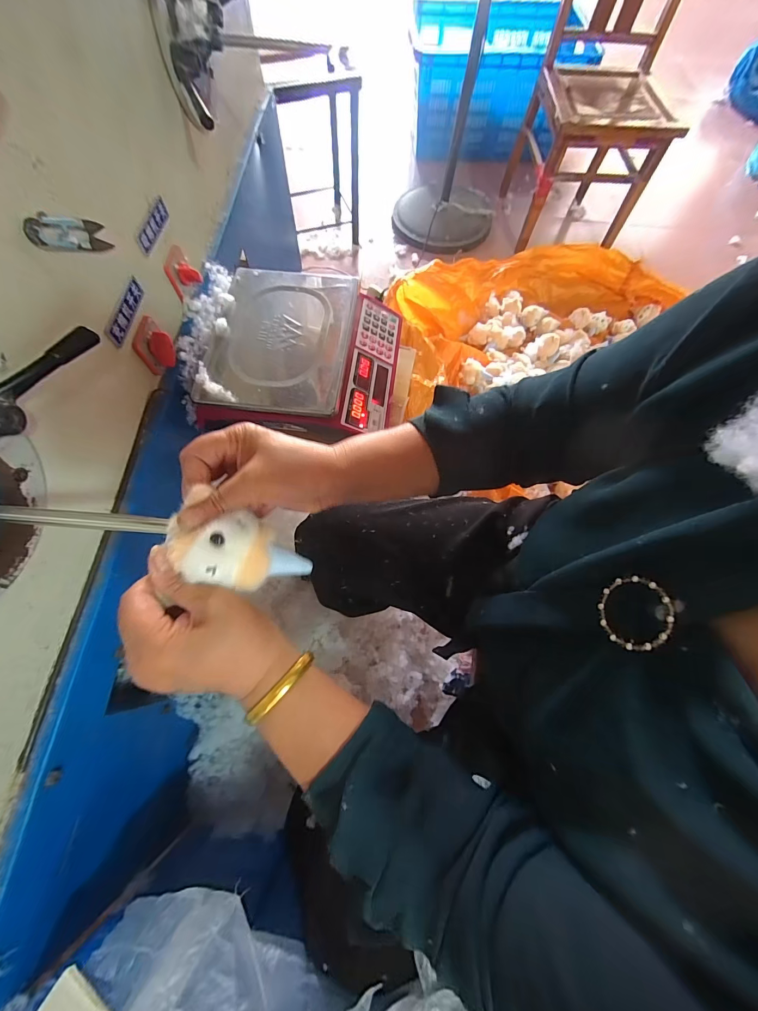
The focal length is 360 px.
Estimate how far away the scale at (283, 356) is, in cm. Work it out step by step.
Edge pixels: (204, 356), (399, 354)
Physical size ~ 33.9 cm
Apparent size = sqrt((399 - 204)**2 + (356 - 354)**2) = 195 px
Depth = focal length * physical size / apparent size = 360 * 33.9 / 195 = 62.6 cm
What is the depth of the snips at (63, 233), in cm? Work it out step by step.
Edge pixels: (22, 231), (112, 244)
Physical size ~ 9.7 cm
Apparent size = sqrt((112 - 22)**2 + (244 - 231)**2) = 91 px
Depth = focal length * physical size / apparent size = 360 * 9.7 / 91 = 38.4 cm
